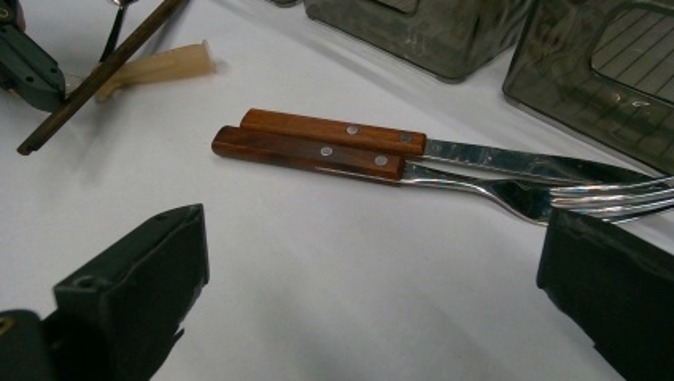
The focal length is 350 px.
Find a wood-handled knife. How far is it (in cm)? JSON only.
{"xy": [374, 137], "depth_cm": 16.8}
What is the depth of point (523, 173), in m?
0.154
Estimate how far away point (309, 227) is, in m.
0.150
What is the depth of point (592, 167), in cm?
15.2
